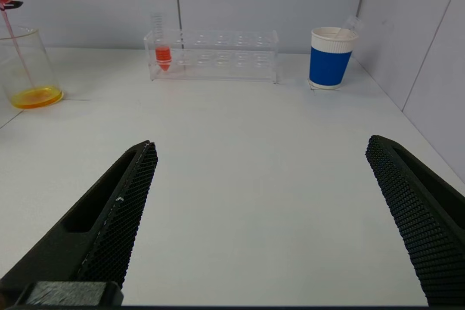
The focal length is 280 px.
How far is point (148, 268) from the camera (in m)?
0.230
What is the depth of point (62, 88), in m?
0.490
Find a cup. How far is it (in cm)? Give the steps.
Pixel: (330, 46)
Edges: (331, 89), (335, 27)
Apparent span = √((335 - 331)² + (89 - 27)²) = 62 px
True span ≈ 10.9 cm
Distance from the camera = focal length × true span / apparent span = 280 × 10.9 / 62 = 49.2 cm
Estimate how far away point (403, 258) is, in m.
0.241
